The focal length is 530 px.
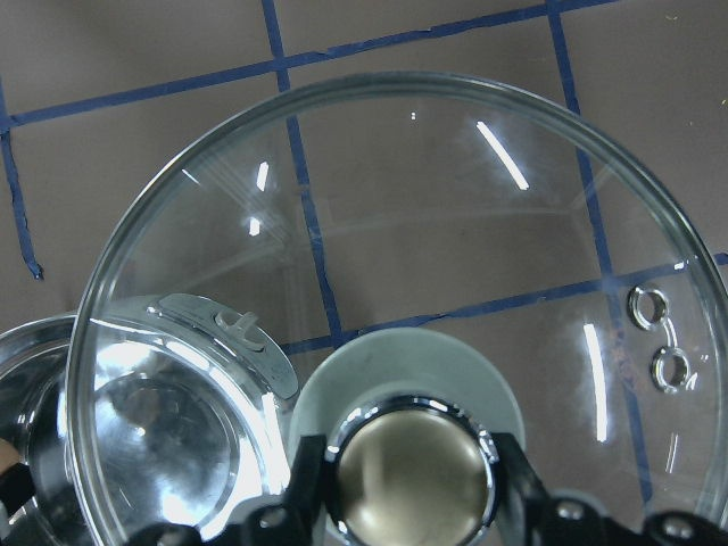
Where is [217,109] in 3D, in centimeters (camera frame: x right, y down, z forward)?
(-13.1, -13.6, 44.8)

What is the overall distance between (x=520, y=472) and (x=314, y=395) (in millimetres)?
71

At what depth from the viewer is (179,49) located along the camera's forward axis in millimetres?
449

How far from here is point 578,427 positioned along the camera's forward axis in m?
0.452

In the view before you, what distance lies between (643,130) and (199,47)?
1.268 feet

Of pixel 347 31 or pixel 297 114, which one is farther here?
pixel 347 31

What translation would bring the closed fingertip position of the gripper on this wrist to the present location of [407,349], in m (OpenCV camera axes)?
(0.002, -0.033, 0.018)

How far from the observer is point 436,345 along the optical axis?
17.9 cm

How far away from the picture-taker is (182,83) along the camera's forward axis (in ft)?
1.472

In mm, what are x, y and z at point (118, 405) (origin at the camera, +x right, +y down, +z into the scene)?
(-168, 91, 350)

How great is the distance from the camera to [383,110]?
0.450 metres

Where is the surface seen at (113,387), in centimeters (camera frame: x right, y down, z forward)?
(-17.0, 7.8, 34.7)

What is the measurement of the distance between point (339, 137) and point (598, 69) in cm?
23.0

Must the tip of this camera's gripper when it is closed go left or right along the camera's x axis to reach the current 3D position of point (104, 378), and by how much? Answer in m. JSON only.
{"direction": "left", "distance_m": 0.124}

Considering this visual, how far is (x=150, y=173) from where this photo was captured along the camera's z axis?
0.449 metres

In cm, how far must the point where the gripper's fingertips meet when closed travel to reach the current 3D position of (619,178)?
14.1

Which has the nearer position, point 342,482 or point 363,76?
point 342,482

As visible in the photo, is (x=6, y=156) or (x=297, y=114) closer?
(x=297, y=114)

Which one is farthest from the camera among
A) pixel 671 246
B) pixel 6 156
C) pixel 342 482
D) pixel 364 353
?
pixel 6 156

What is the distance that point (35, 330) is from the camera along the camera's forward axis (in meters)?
0.321

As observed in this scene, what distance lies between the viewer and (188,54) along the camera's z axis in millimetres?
449

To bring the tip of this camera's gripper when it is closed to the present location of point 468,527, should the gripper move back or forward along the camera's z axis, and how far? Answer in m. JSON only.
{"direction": "back", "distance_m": 0.026}

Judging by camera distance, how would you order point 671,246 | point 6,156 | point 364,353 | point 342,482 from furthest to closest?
point 6,156, point 671,246, point 364,353, point 342,482

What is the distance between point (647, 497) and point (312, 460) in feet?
1.449

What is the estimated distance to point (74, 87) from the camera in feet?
1.471

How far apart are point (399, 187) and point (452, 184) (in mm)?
45

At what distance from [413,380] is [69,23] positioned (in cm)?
46.1
